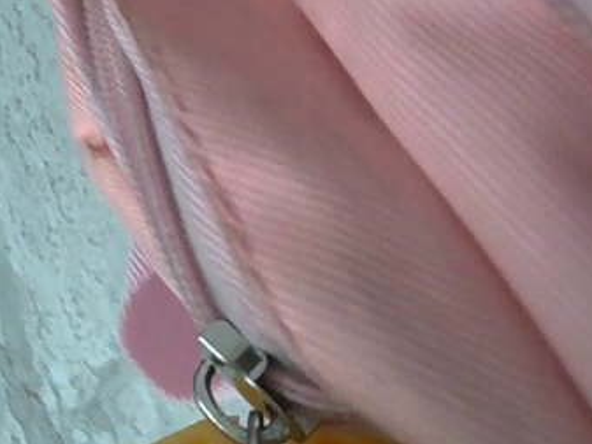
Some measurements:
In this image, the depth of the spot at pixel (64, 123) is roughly 16.4cm.
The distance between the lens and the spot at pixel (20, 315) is 18.2cm.
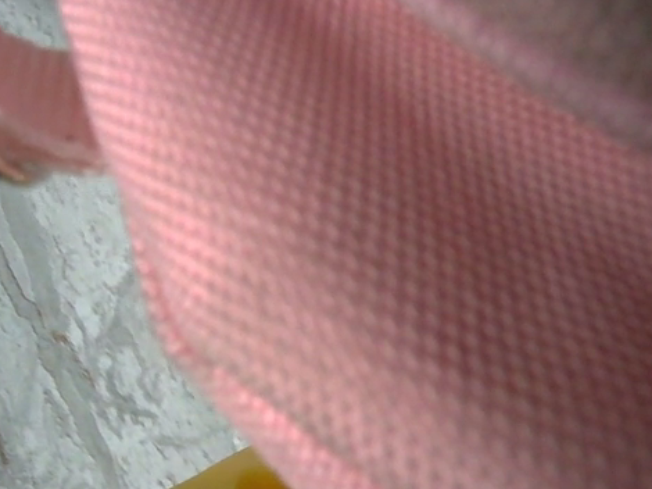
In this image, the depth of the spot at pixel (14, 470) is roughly 17.0cm.
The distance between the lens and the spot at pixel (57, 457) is 16.1cm.
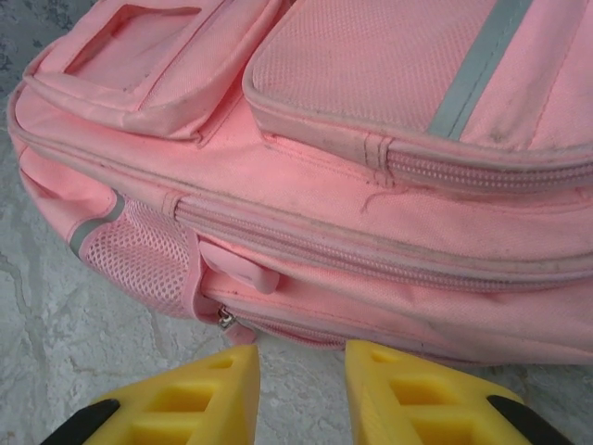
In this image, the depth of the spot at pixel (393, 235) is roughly 12.0cm.
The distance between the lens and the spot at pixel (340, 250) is 12.4cm.
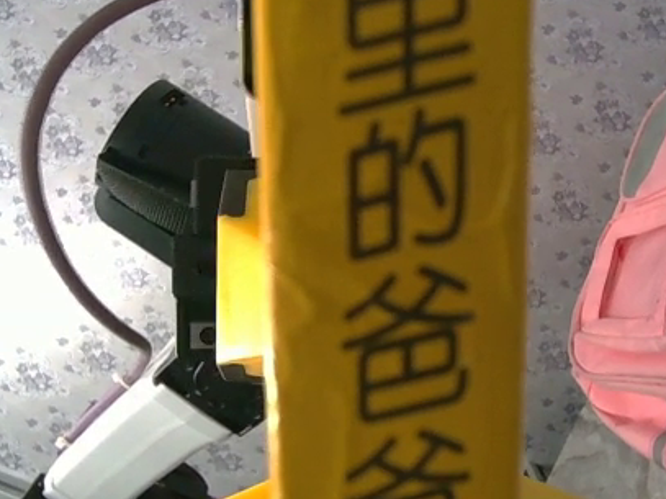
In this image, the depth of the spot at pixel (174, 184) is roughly 26.3cm.
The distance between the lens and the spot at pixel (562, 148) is 72.5cm.
